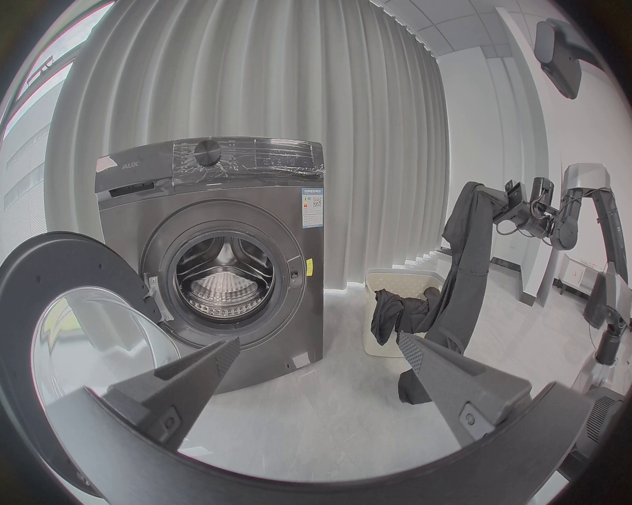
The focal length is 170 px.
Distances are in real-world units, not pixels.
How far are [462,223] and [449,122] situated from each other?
8.460 ft

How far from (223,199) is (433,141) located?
2110 mm

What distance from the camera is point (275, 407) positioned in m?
0.477

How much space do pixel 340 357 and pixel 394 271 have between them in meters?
0.486

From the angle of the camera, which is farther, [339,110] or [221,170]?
[339,110]

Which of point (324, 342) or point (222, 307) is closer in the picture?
point (222, 307)

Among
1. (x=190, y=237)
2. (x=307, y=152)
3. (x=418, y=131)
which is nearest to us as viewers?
(x=190, y=237)

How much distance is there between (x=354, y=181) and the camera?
1.089m

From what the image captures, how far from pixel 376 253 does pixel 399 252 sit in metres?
0.387

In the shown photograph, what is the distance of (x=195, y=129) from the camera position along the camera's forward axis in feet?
1.809

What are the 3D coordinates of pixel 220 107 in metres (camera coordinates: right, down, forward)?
(-0.470, -0.718, 0.613)

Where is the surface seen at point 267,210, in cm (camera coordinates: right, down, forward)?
(-11.9, -10.3, 40.9)

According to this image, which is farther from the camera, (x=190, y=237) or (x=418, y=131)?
(x=418, y=131)

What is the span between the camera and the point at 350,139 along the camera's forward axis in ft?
3.004

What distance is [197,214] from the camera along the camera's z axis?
33.8cm

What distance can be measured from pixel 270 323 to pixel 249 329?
6.8 centimetres

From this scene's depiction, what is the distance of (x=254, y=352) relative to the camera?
507 millimetres

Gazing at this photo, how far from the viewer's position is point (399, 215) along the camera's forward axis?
1.368 m

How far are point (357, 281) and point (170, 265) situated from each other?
1.221 meters

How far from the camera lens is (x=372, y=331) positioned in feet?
1.862

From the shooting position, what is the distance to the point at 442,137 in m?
1.533

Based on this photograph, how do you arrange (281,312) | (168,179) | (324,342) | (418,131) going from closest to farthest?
(168,179) → (281,312) → (324,342) → (418,131)

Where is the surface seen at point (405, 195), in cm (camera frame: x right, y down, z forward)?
(80.4, -51.7, 138.5)
